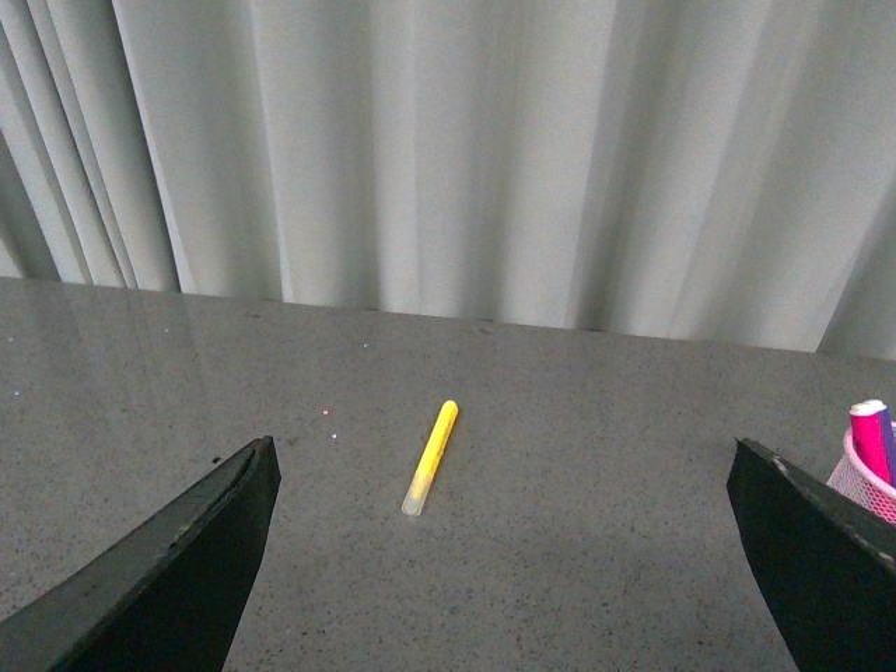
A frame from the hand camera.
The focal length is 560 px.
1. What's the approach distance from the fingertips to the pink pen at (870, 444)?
209 millimetres
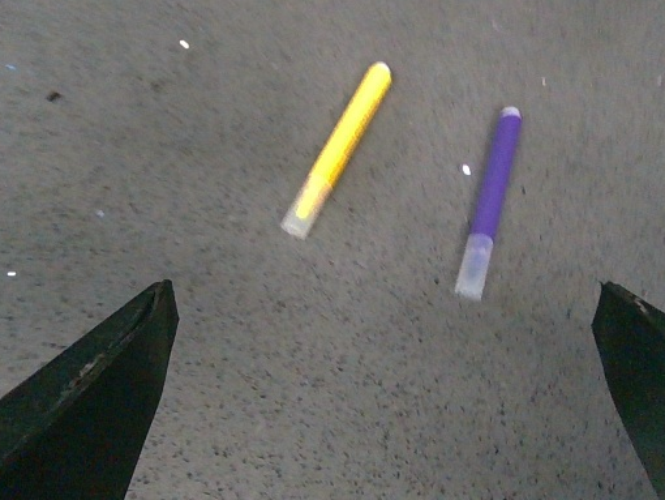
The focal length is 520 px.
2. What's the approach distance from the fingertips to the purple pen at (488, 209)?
194 millimetres
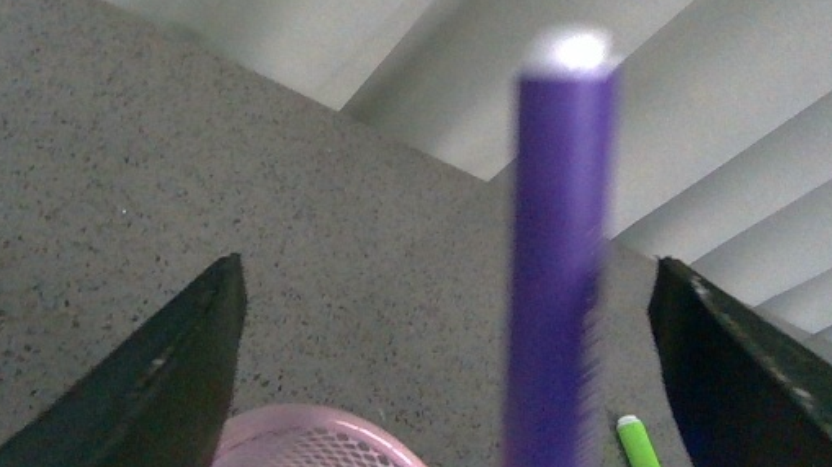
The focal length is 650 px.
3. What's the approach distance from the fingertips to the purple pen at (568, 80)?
7 millimetres
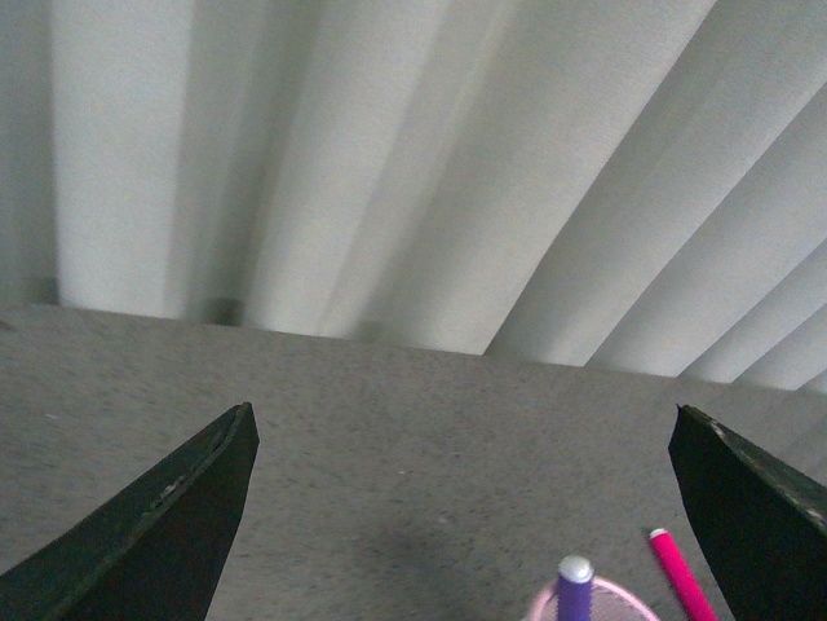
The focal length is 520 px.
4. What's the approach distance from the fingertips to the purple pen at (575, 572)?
66 millimetres
